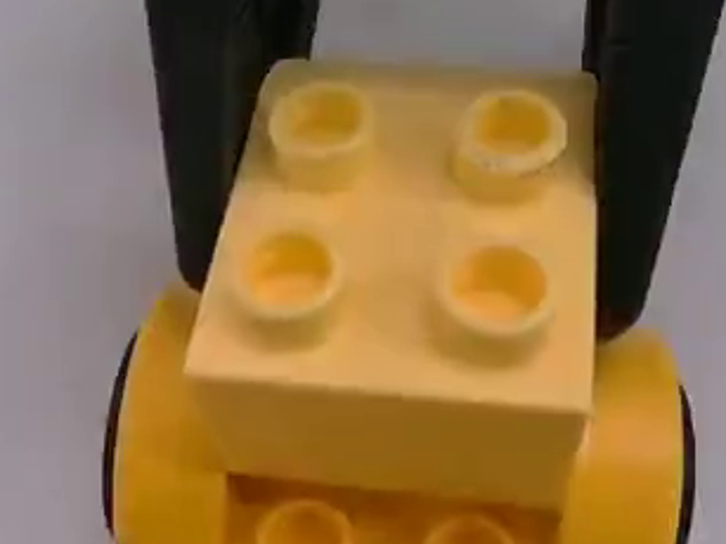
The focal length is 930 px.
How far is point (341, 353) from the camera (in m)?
0.074
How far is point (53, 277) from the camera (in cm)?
13.6
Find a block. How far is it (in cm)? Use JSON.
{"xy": [391, 339], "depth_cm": 7.4}
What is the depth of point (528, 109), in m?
0.083
